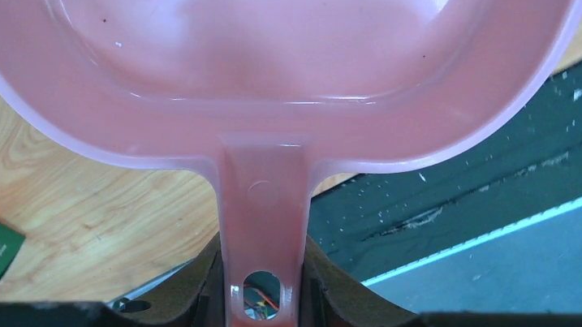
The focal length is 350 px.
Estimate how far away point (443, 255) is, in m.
0.325
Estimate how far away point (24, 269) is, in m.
0.364
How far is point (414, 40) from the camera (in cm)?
10.6
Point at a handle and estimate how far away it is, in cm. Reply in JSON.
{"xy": [264, 191], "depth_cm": 10.3}
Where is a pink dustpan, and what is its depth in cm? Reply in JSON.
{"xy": [271, 93], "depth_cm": 11.9}
